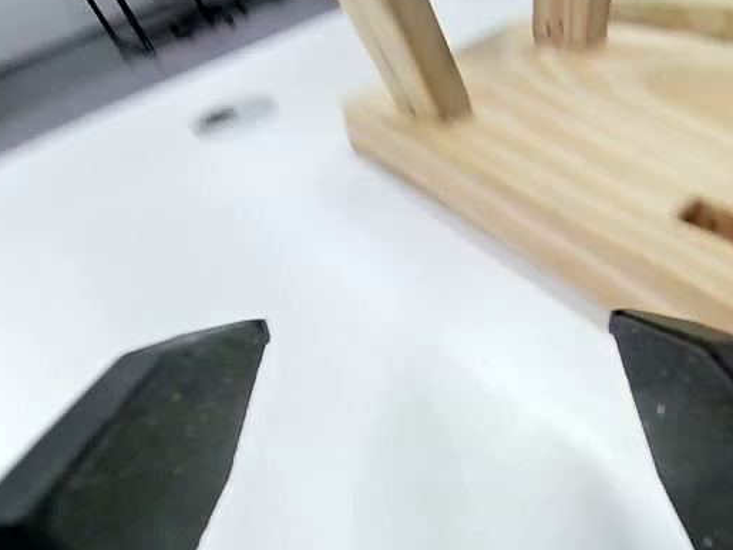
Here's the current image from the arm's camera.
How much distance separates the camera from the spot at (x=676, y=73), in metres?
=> About 0.194 metres.
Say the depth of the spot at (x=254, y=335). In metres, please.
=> About 0.097 metres.
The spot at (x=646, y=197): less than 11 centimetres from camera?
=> No.
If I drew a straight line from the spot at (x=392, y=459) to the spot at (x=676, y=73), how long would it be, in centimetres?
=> About 21.3 centimetres.
